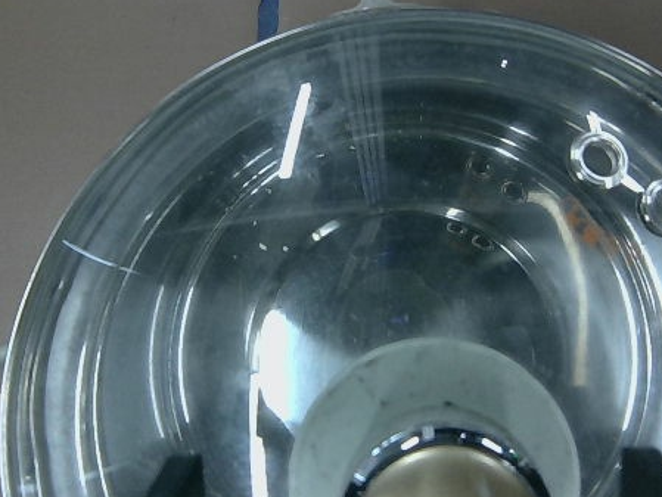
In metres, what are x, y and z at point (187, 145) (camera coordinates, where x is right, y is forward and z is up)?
(-0.041, 0.198, 0.030)

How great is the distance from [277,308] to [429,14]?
118 millimetres

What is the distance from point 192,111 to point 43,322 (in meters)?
0.072

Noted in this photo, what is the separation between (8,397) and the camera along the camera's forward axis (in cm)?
19.3

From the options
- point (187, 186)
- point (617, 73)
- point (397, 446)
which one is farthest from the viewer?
point (187, 186)

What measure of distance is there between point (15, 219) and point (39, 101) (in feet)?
0.189

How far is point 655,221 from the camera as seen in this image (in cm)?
20.8

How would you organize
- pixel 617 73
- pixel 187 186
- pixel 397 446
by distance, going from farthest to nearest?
pixel 187 186 > pixel 617 73 > pixel 397 446

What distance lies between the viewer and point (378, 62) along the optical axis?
0.197 meters

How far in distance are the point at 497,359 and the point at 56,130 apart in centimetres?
25.4

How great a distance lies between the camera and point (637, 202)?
0.209m

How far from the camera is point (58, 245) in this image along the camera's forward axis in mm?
191

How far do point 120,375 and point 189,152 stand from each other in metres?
0.073

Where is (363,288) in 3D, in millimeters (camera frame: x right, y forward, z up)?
(12, 252, -15)

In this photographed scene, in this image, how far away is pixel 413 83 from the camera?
20.3cm

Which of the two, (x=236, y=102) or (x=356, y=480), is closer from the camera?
(x=356, y=480)

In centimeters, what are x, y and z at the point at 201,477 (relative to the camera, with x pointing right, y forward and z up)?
(-2.7, 14.7, -4.8)

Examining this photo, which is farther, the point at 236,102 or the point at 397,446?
the point at 236,102

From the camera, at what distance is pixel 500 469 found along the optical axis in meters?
0.136

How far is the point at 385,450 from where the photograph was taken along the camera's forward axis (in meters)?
0.140

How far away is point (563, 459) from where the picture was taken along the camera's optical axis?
162mm

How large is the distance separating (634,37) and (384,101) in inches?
6.74

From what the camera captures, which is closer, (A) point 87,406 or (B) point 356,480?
(B) point 356,480
